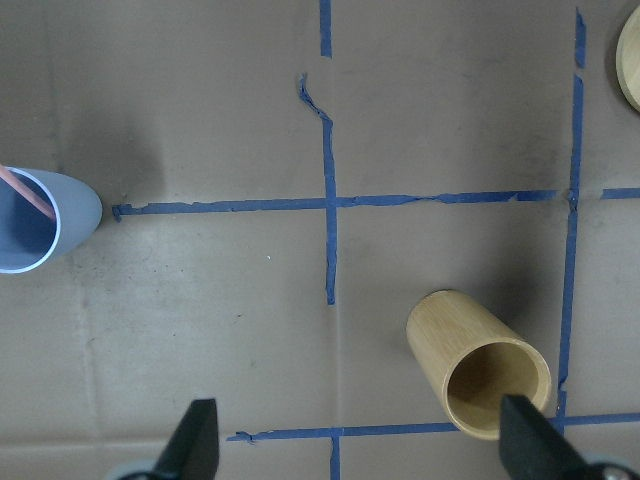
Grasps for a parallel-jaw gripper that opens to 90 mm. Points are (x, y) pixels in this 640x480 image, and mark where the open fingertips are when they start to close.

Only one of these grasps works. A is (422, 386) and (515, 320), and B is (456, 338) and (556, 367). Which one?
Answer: A

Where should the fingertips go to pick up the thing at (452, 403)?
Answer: [[426, 394], [512, 320]]

